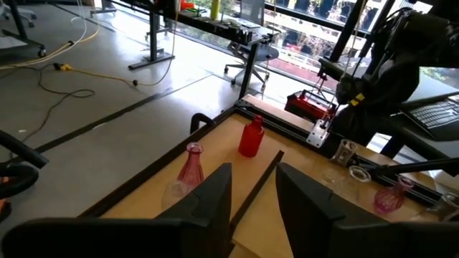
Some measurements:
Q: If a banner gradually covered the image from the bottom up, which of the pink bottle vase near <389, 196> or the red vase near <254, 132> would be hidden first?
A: the pink bottle vase
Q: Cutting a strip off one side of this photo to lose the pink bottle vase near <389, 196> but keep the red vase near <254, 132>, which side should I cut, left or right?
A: right
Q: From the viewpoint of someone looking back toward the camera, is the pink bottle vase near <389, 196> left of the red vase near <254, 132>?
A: yes
